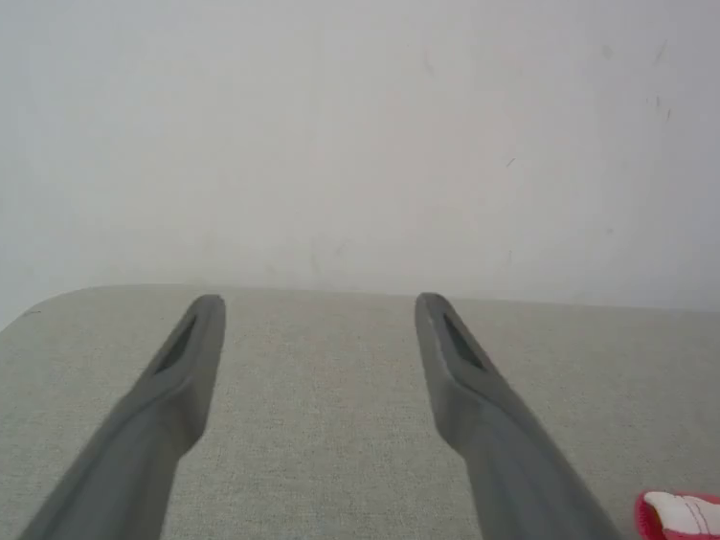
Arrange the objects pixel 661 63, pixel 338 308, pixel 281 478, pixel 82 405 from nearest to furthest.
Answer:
1. pixel 281 478
2. pixel 82 405
3. pixel 338 308
4. pixel 661 63

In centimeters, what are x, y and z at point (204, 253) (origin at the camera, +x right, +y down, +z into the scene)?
(-21.3, -2.2, 63.1)

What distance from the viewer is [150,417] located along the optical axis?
0.070m

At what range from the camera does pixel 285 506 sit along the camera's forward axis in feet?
0.842

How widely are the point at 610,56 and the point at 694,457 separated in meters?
0.428

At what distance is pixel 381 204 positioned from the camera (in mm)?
605

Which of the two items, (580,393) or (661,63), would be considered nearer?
(580,393)

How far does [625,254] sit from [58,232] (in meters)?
0.769

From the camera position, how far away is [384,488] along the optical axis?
10.52 inches

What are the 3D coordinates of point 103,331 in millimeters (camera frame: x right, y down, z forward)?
(-228, 55, 409)

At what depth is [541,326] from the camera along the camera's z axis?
42.9 centimetres

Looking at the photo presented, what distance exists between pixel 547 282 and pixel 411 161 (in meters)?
0.266

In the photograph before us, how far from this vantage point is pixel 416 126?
21.91 inches

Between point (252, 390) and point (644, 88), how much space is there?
546mm

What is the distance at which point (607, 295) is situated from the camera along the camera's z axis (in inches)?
27.06

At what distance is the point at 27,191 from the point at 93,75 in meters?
0.188

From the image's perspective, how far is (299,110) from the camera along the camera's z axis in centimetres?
54.2

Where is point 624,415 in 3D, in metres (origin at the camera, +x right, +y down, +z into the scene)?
(0.177, 0.097, 0.327)

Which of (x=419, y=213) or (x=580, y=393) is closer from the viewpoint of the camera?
(x=580, y=393)

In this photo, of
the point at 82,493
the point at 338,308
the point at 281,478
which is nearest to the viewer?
the point at 82,493

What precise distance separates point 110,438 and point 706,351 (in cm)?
47.2

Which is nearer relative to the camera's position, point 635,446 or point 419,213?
point 635,446

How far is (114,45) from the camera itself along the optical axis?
0.498 meters
